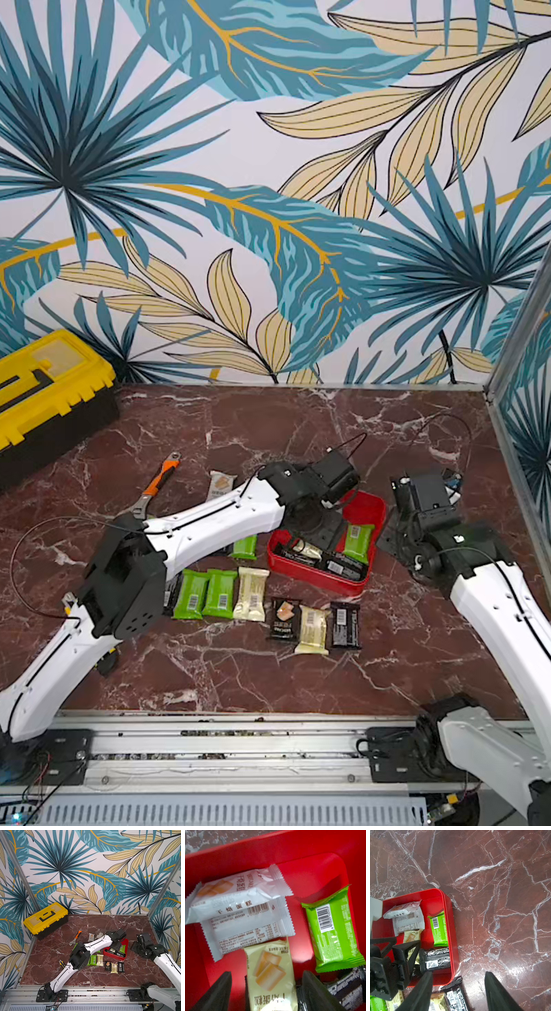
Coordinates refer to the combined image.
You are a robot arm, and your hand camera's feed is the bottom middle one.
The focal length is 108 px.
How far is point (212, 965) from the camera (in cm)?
12.7
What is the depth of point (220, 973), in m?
0.128
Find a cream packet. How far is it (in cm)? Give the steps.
Pixel: (273, 995)
Edge pixels: (246, 976), (294, 975)
Size in the image = √((294 − 246)² + (976 − 975)²) = 48 px
Real size ≈ 4.5 cm
Depth = focal length × real size ÷ size in the image = 108 × 4.5 ÷ 48 = 10.1 cm
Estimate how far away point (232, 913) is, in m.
0.108
